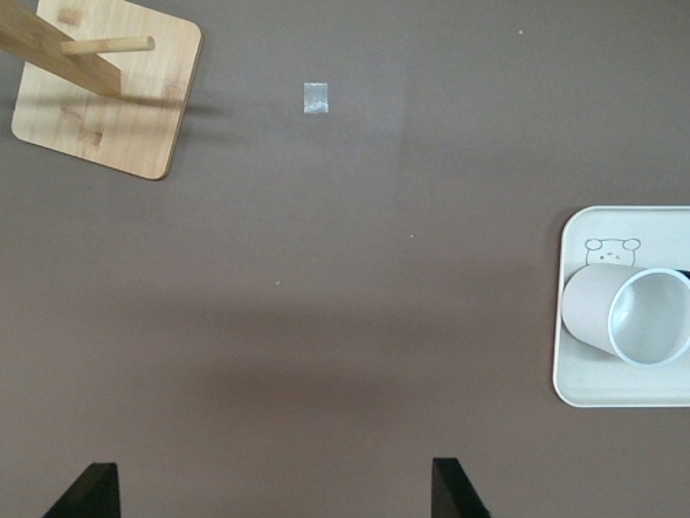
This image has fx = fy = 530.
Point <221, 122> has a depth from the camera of 53.4 centimetres.
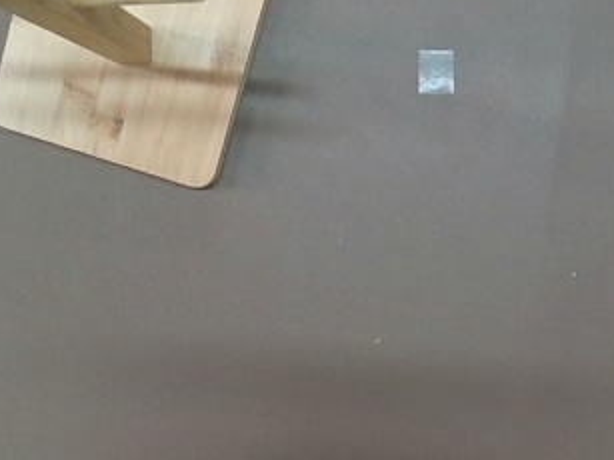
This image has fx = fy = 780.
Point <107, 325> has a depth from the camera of 58.0 centimetres.
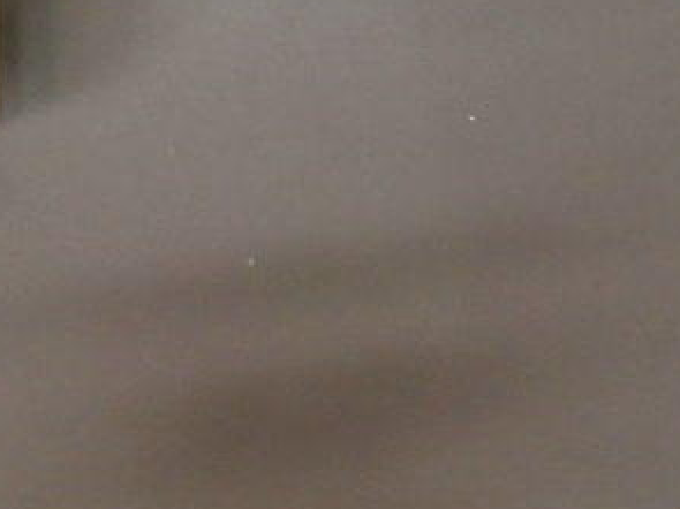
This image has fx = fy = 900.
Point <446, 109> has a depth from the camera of 49.8 centimetres.
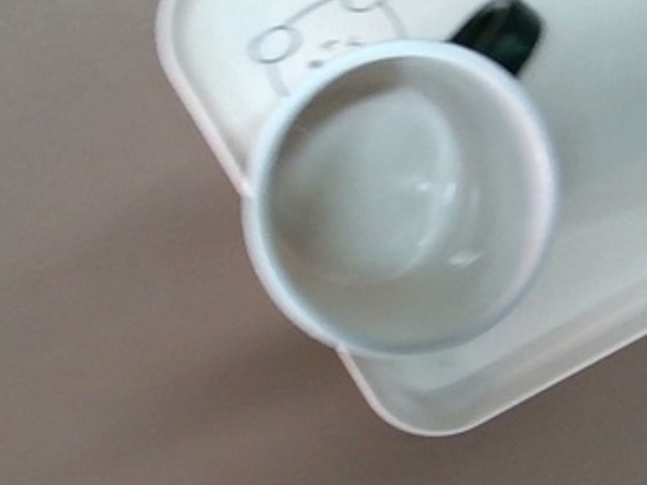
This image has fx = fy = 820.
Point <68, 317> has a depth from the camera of 34.0 centimetres.
